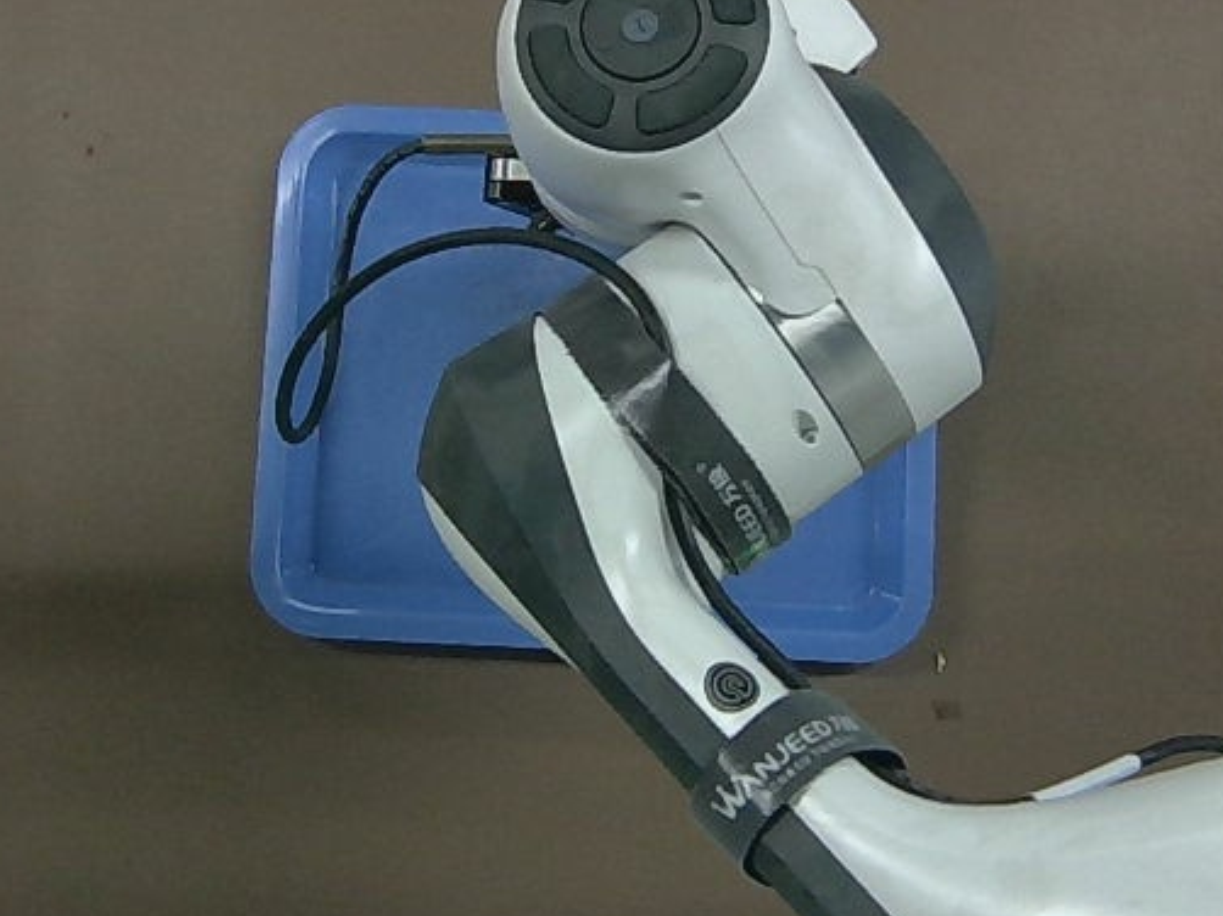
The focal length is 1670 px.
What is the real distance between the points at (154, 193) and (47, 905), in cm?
35.7
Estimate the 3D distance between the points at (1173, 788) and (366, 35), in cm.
61.3
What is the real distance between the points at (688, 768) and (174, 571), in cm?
48.3
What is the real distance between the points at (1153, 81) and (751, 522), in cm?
49.5
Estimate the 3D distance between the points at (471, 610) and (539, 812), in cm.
10.7
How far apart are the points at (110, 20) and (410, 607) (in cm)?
34.6
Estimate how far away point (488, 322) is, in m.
0.852
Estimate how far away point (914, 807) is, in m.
0.407
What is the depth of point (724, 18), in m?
0.441
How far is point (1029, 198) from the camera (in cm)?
86.6
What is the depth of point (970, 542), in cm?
84.4
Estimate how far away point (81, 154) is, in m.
0.872
